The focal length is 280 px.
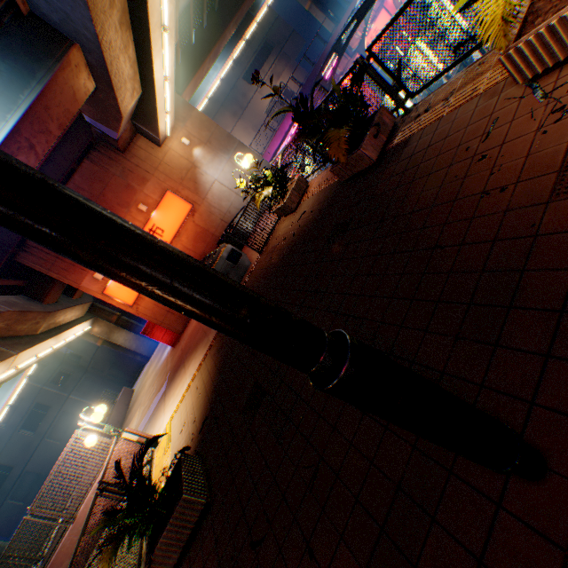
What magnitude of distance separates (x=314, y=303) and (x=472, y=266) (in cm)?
243

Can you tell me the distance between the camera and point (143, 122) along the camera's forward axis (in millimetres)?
14359

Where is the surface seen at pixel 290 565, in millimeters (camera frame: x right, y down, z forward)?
(57, 2422, 2441)

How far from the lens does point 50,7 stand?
749cm

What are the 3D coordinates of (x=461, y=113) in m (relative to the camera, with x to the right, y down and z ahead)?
(2.31, -2.23, 3.70)

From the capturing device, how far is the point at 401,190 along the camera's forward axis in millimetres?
3992

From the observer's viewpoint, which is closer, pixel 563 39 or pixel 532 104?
pixel 563 39

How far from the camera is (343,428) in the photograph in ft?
8.88

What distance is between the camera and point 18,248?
14758 mm

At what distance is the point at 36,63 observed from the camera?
8.05m

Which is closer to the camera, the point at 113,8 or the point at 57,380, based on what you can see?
the point at 113,8

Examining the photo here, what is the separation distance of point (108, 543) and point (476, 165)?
6.37m

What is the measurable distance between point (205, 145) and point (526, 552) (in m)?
19.4

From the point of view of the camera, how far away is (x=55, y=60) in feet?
26.9

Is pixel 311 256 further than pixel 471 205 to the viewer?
Yes

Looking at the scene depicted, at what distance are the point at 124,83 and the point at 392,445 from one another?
1335 cm

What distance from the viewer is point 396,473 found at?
6.80 ft

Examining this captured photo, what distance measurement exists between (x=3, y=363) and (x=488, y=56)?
1810 centimetres

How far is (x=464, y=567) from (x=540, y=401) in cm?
98

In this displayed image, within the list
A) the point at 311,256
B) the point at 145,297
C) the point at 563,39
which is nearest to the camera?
the point at 563,39

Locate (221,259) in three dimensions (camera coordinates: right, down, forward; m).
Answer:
(-2.16, -0.84, 9.82)

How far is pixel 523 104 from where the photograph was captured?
285cm

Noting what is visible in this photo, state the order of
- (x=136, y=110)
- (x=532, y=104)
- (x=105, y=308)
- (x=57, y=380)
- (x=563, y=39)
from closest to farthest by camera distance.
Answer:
1. (x=563, y=39)
2. (x=532, y=104)
3. (x=136, y=110)
4. (x=105, y=308)
5. (x=57, y=380)
